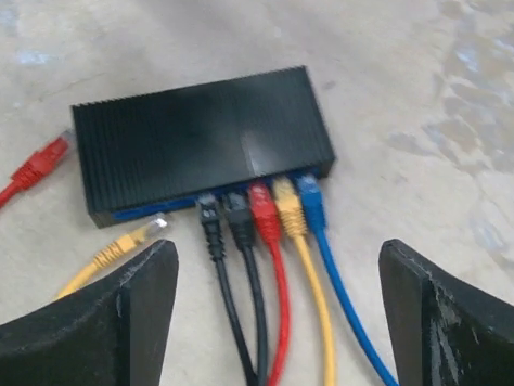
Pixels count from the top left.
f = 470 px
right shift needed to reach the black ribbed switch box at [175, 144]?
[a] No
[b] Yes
a

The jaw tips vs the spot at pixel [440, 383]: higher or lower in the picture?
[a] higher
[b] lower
a

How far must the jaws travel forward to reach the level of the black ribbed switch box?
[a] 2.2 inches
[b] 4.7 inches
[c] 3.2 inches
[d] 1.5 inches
b

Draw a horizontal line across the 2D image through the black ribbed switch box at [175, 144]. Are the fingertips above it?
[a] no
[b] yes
a

